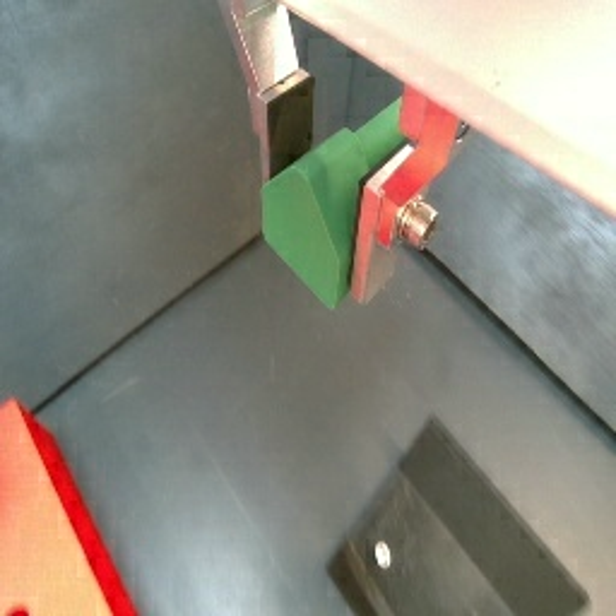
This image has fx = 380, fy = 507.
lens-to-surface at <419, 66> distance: 75 mm.
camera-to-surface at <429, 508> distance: 271 mm.
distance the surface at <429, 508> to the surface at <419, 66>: 253 mm.
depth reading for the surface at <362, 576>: 200 mm.
